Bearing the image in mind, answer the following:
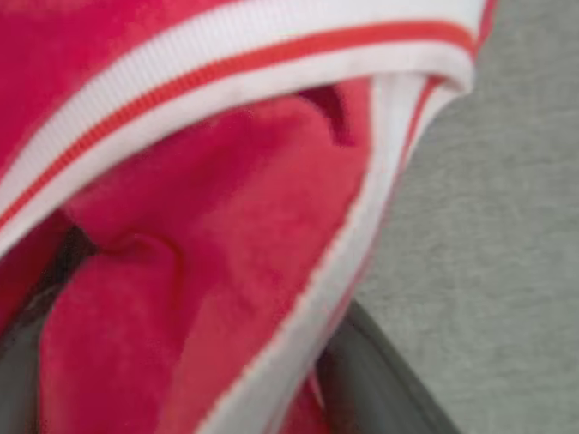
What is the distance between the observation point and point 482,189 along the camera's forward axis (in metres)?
0.116

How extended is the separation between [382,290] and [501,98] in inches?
2.22

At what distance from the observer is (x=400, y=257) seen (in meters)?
0.115

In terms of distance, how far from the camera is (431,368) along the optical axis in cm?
11.7

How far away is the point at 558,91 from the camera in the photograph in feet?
0.385

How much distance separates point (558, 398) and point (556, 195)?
0.162 ft

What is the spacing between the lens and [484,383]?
0.119 m

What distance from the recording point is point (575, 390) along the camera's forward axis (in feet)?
0.400

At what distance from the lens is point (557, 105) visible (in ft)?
0.385

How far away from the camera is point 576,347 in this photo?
0.121 meters

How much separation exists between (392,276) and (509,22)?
0.071 meters

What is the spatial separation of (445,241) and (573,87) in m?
0.050

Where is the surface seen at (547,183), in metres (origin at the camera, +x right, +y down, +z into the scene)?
(0.062, -0.009, 0.118)

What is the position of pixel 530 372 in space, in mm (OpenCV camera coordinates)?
(57, 37, 120)

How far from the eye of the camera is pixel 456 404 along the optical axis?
11.9cm

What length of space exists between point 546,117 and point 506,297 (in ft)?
0.149

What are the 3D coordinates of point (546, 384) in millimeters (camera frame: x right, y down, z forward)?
(61, 40, 121)

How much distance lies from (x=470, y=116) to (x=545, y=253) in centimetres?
3.8
